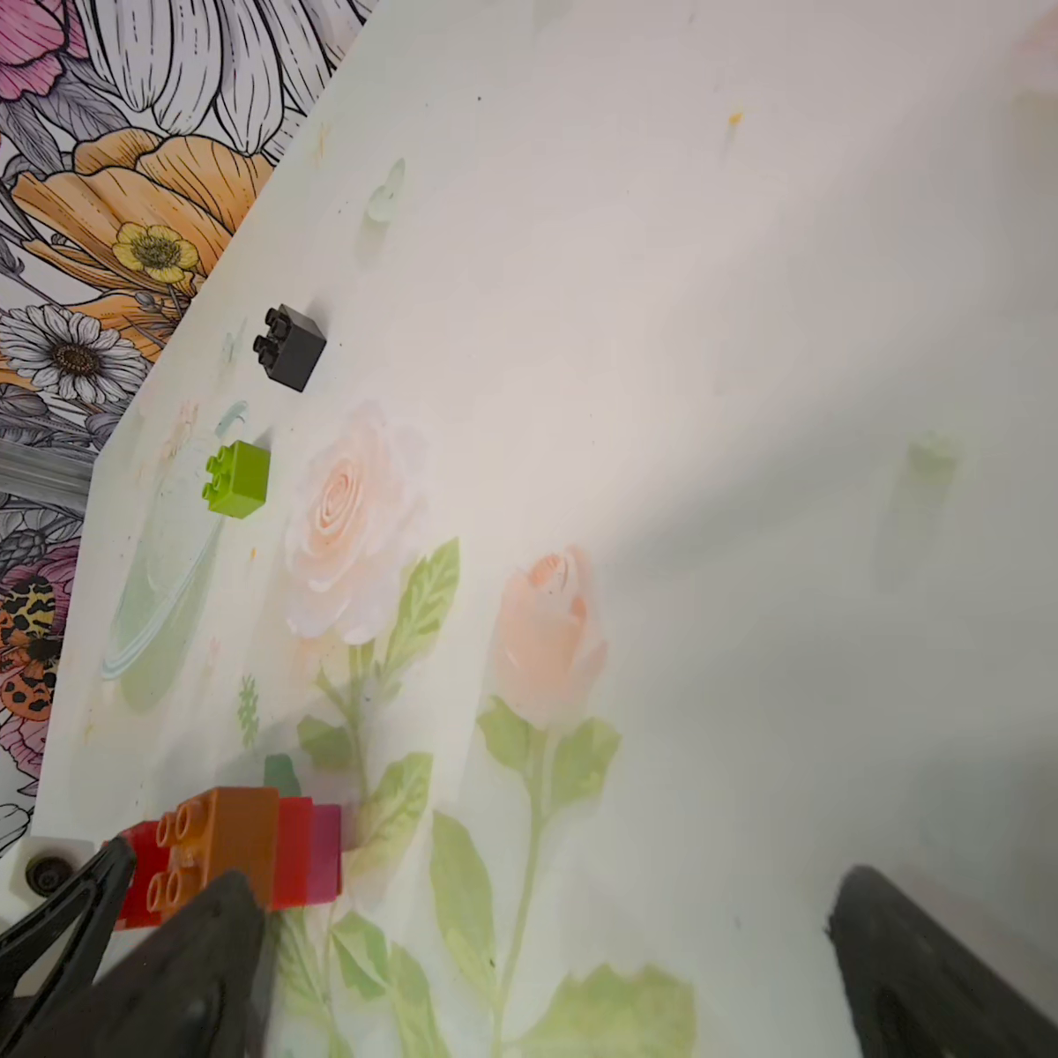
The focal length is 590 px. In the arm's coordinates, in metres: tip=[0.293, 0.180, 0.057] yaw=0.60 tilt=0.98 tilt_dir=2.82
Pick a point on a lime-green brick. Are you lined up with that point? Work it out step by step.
Lime-green brick: at (239, 468)
Going straight down, the gripper lands at: (705, 843)
Error right in the image: about -0.269 m
Error up in the image: about 0.152 m
Image right, in the arm's axes = (cos(yaw), sin(yaw)) = (cos(0.60), sin(0.60)) = (0.825, 0.565)
Image up, in the arm's axes = (-sin(yaw), cos(yaw)) = (-0.565, 0.825)
Move = error right * image right + error up * image up = -0.269 * (0.825, 0.565) + 0.152 * (-0.565, 0.825) = (-0.308, -0.027) m
Target = tip + move = (0.293, 0.180) + (-0.308, -0.027) = (-0.015, 0.153) m
Length of the move = sqrt((-0.308)^2 + (-0.027)^2) = 0.309 m
Lined up (within 0.02 m)? 0.309 >= 0.02, so no
